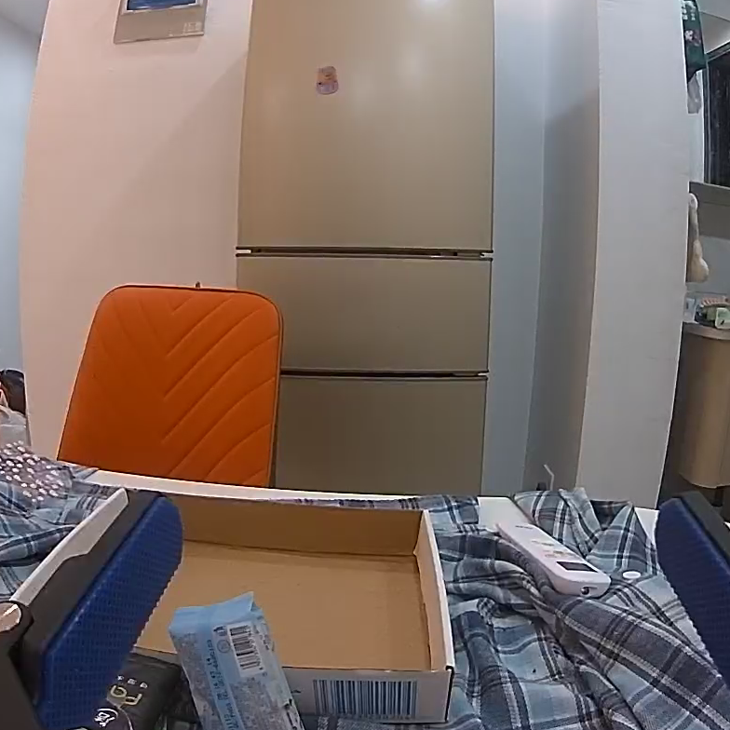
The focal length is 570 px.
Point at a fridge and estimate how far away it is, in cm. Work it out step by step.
Location: (365, 156)
Edge pixels: (239, 192), (492, 200)
Apparent size = sqrt((492 - 239)**2 + (200 - 192)**2) = 253 px
Physical size ~ 51.0 cm
Depth = focal length * physical size / apparent size = 570 * 51.0 / 253 = 114.9 cm
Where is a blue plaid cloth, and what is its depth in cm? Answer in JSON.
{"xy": [598, 711], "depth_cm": 23.9}
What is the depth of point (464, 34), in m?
1.08
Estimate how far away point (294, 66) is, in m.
1.07
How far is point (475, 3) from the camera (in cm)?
107.5
